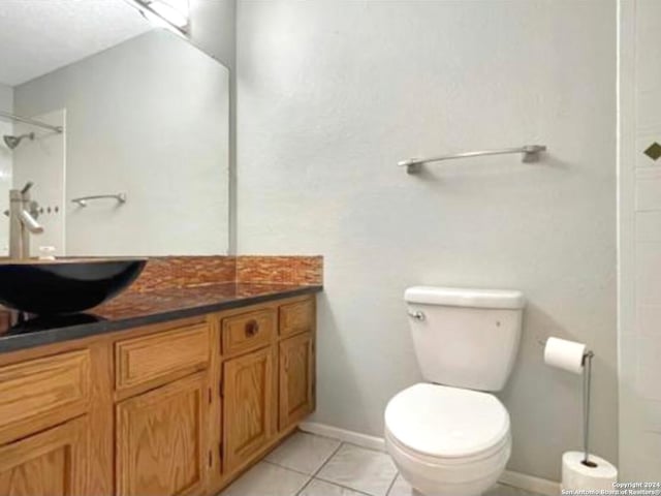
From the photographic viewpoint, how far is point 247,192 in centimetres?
209

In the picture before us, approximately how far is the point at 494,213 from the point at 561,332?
0.51 m

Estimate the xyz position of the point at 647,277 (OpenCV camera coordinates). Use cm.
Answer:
(105, 10, 124)

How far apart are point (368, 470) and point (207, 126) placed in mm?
1850

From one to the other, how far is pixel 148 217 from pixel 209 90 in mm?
797

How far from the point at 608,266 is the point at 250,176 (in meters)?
1.69

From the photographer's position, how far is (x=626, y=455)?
4.10ft

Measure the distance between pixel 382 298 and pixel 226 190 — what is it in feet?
3.48

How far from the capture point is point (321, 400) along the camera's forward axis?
1893 millimetres

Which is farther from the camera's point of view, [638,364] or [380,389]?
[380,389]

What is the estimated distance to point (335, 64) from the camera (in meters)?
1.84

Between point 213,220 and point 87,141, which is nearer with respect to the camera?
point 87,141

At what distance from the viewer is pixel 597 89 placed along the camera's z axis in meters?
1.34

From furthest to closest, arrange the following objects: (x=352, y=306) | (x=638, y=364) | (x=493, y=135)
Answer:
(x=352, y=306) → (x=493, y=135) → (x=638, y=364)

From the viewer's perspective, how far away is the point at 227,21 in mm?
2094

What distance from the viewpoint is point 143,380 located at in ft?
3.43

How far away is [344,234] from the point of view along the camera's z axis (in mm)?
1816

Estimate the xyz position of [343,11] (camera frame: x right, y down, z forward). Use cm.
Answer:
(6, -115, 182)

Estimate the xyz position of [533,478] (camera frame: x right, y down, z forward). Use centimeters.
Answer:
(78, 89, 144)

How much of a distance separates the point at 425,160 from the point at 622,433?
1207 mm

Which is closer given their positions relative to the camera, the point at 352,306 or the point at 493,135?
the point at 493,135

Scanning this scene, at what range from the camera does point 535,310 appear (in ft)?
4.70

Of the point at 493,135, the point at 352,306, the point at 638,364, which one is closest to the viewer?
the point at 638,364
